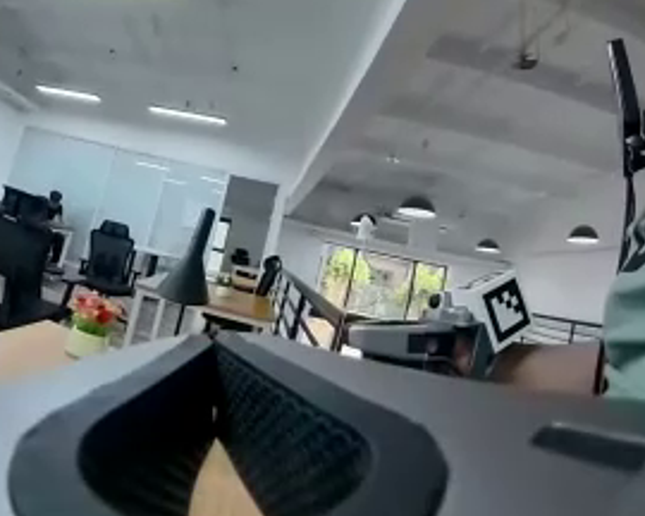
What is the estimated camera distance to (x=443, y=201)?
745.4 cm

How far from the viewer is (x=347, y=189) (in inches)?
289.08

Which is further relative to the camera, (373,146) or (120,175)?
(373,146)

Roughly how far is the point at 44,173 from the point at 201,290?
5825mm

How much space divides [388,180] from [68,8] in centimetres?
638.7

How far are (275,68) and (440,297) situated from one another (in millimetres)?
4908

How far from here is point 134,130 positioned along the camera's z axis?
516.9 cm

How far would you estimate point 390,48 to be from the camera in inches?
56.80

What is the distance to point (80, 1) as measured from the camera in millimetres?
2986

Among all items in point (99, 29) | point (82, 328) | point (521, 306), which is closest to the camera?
point (521, 306)

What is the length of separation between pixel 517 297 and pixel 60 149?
647.4 centimetres

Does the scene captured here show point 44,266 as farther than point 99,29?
No

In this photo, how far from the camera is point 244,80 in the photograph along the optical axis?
4.988 meters

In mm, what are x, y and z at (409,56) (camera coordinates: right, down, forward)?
(434, -860, 1479)

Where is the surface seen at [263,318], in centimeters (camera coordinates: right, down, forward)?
(-38.3, 42.1, 250.5)

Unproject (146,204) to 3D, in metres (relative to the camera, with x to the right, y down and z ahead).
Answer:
(-2.803, -0.781, 5.319)

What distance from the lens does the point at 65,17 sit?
10.974 feet

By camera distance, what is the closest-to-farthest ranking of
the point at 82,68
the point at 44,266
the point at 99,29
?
the point at 44,266
the point at 99,29
the point at 82,68

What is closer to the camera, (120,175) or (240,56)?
(240,56)

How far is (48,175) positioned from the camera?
467.8 cm

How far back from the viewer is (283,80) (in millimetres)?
4842

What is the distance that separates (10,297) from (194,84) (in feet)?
16.297

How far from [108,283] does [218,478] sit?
3.197 m
